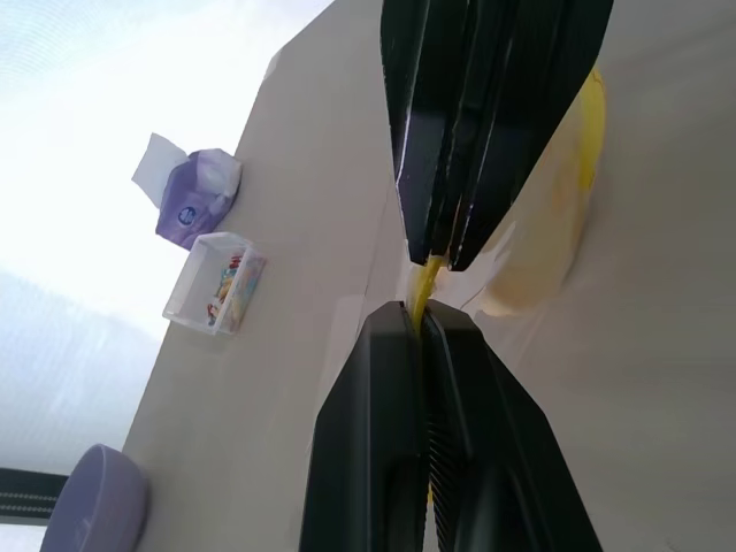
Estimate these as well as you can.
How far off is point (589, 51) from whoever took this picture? roughly 68 mm
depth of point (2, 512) roughly 674 mm
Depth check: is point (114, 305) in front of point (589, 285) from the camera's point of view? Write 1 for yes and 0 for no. 0
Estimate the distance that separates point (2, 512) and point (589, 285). roughly 878 mm
